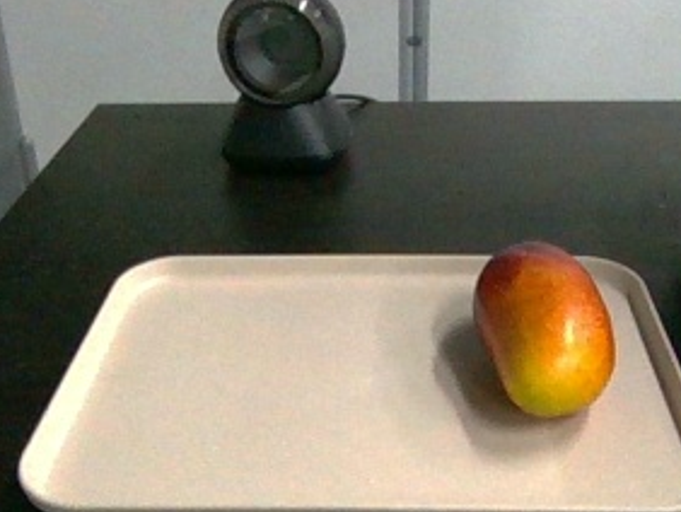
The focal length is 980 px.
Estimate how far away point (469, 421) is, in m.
0.462
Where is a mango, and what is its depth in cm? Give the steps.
Location: (544, 332)
Opposite edges: (489, 354), (605, 306)
Size in the image = sqrt((605 - 489)**2 + (354 - 306)**2) = 126 px
Real size ~ 5.9 cm
Depth = focal length * real size / size in the image = 980 * 5.9 / 126 = 45.9 cm
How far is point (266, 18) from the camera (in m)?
0.690
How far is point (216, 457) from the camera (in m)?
0.444
